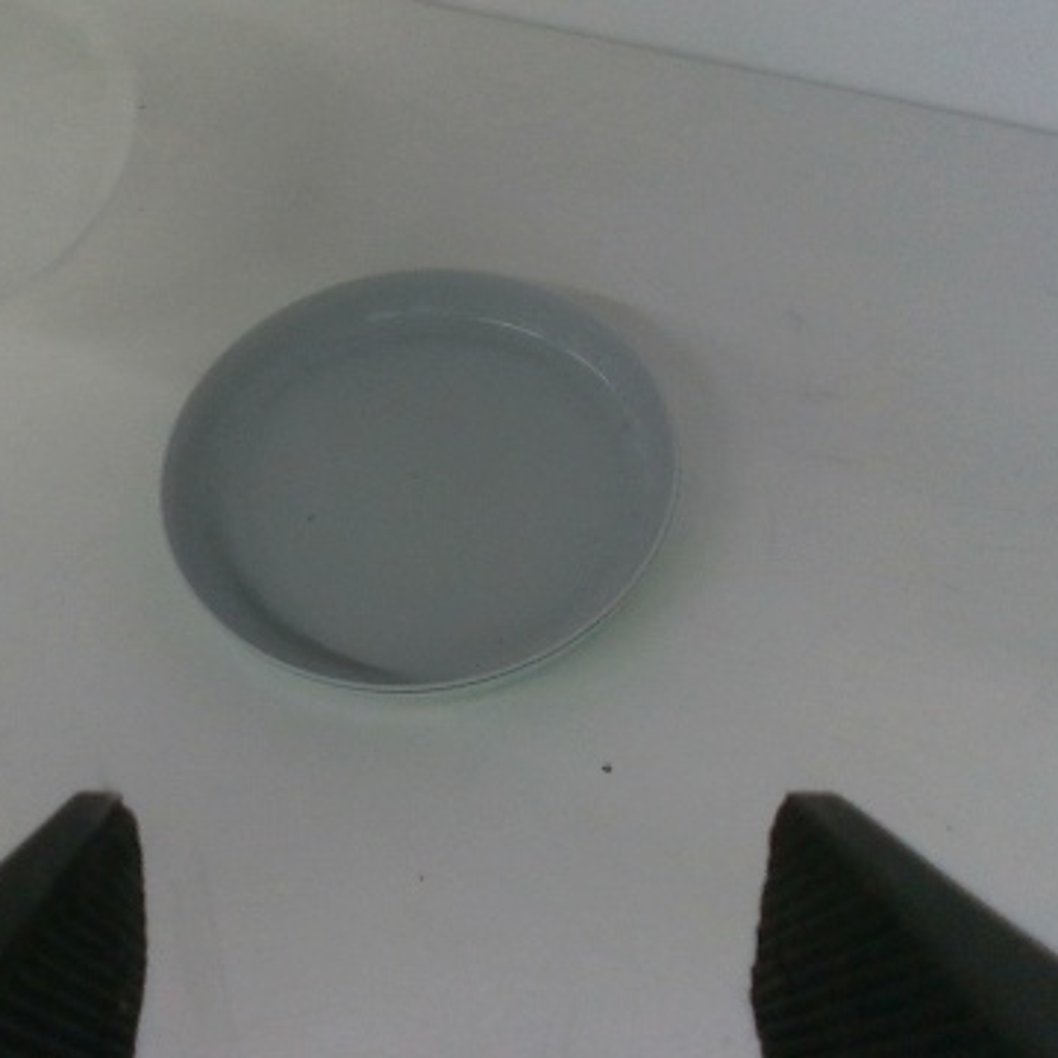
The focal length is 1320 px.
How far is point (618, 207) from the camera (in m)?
0.56
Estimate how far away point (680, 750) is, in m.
0.42
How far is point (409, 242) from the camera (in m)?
0.57
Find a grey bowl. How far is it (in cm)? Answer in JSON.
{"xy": [418, 486], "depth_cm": 48.5}
